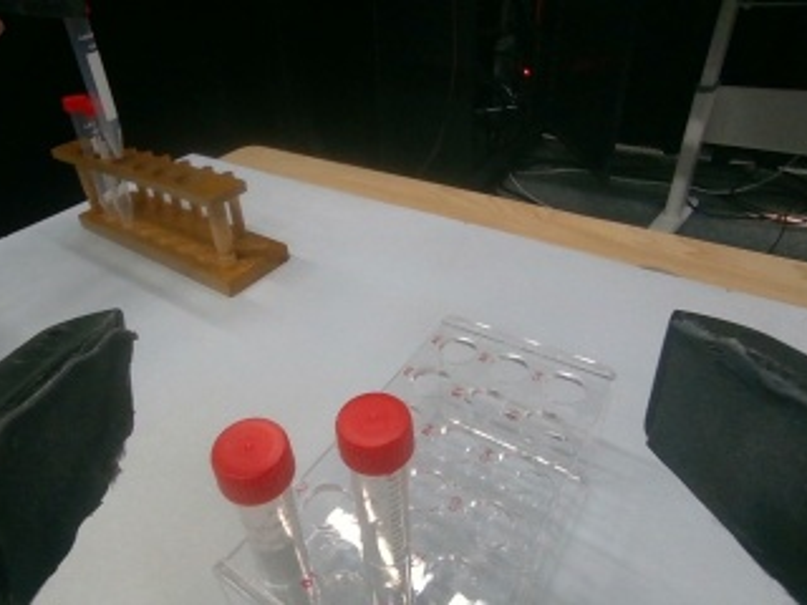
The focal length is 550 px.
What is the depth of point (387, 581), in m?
0.165
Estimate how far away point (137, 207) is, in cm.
55.9
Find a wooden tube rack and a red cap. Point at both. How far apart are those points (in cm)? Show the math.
Wooden tube rack: pixel (185, 230), depth ≈ 50.6 cm
Red cap: pixel (374, 434), depth ≈ 14.3 cm
Gap in the image plane ≈ 17.8 cm
Depth gap = 50.6 - 14.3 = 36.3 cm
Distance = √(gap in the image plane² + depth gap²) = √(17.8² + 36.3²) = 40.4 cm
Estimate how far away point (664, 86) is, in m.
1.850
